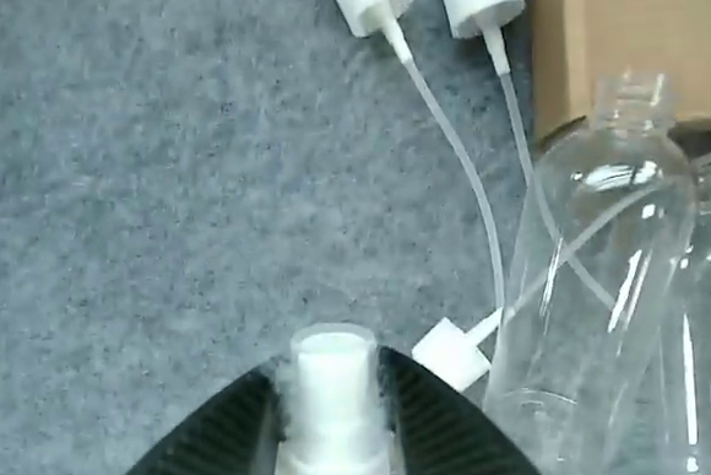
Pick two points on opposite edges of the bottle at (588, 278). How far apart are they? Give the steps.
Actual span ≈ 5.1 cm
Edges: (514, 255), (663, 302)
Span in the image = √((663 − 514)² + (302 − 255)²) = 156 px
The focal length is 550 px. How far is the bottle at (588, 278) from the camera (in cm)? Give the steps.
Distance = focal length × actual span ÷ span in the image = 550 × 5.1 ÷ 156 = 18.0 cm
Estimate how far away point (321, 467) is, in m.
0.117
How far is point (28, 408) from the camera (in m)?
0.221
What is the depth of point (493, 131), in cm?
18.8
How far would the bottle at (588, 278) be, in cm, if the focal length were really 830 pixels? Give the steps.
Distance = focal length × actual span ÷ span in the image = 830 × 5.1 ÷ 156 = 27.1 cm
